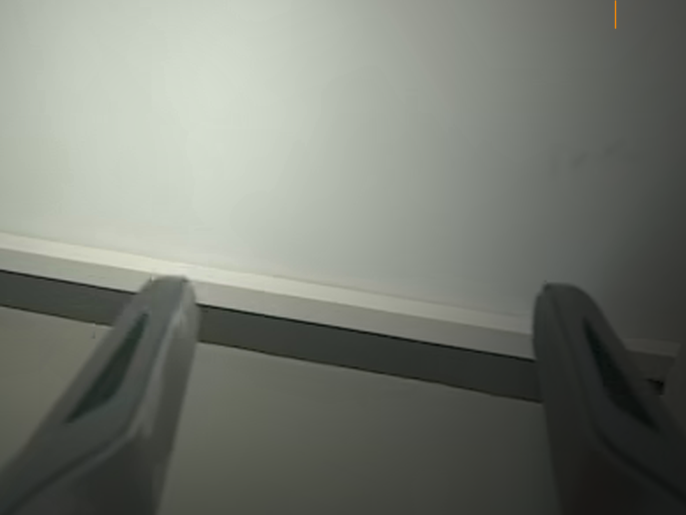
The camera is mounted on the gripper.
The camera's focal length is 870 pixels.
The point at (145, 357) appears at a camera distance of 9.6cm.
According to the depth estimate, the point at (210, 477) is 56.5cm from the camera.
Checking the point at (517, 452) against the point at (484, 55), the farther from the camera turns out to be the point at (517, 452).
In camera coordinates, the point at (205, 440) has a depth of 58.7cm.
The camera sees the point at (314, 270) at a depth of 59.7cm.
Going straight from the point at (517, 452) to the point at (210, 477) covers 20.8cm.
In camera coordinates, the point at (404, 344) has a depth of 61.6cm.
